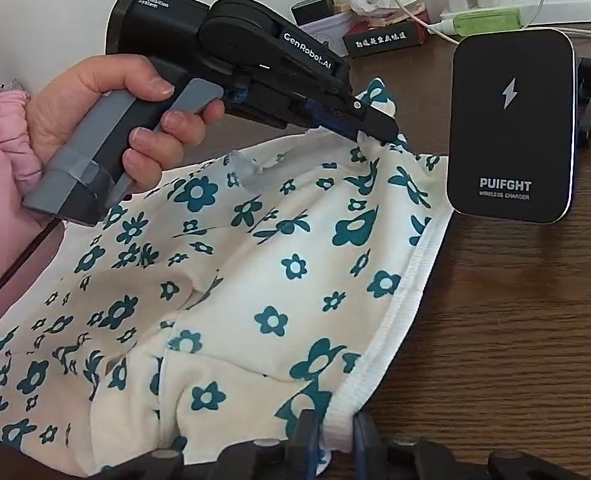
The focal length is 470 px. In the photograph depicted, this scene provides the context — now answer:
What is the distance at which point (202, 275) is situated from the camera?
0.928 feet

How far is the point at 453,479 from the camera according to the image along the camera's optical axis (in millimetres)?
70

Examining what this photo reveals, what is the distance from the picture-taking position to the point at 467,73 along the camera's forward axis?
205 mm

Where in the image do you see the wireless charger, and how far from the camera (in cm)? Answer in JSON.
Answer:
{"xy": [510, 125], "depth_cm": 19.0}

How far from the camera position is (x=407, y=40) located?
0.58 meters

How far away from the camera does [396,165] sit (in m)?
0.26

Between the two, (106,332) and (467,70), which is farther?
(106,332)

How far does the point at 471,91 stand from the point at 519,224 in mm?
73

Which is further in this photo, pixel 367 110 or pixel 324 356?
pixel 367 110

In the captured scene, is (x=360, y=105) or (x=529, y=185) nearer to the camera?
(x=529, y=185)

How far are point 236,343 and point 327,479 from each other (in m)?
0.08

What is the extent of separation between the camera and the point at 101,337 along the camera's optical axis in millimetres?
278

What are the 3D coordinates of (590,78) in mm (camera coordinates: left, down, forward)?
(-218, -133, 293)

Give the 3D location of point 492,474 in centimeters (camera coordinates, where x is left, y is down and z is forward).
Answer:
(-3.7, 4.3, 7.5)

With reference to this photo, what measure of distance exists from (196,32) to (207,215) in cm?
15.1

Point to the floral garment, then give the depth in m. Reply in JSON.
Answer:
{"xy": [243, 285], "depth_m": 0.224}

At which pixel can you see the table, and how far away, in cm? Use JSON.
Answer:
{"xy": [588, 322], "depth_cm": 16.1}

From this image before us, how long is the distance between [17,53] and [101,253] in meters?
0.93

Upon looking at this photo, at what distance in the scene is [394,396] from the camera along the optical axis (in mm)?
172

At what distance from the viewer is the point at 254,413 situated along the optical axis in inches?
6.22
